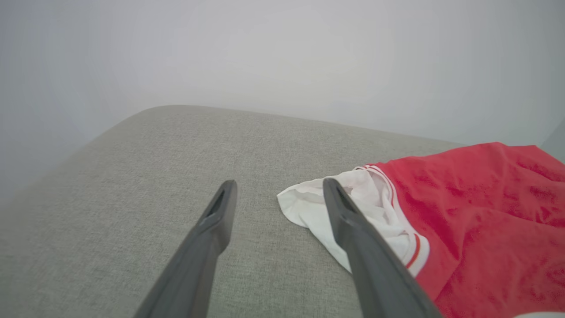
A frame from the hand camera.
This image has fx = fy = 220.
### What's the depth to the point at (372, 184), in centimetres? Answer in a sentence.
The camera is separated from the point at (372, 184) by 22.7 cm.

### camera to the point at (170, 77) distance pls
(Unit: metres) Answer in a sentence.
The point at (170, 77) has a depth from the camera of 0.561 m.

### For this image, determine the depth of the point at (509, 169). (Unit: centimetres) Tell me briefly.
The depth of the point at (509, 169) is 25.4 cm.

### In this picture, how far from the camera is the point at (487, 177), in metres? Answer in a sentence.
Along the camera's viewing axis, the point at (487, 177) is 0.256 m out.

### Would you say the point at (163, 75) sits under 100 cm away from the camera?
Yes.

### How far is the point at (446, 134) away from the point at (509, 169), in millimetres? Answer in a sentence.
The vector from the point at (446, 134) to the point at (509, 169) has a length of 367 mm.

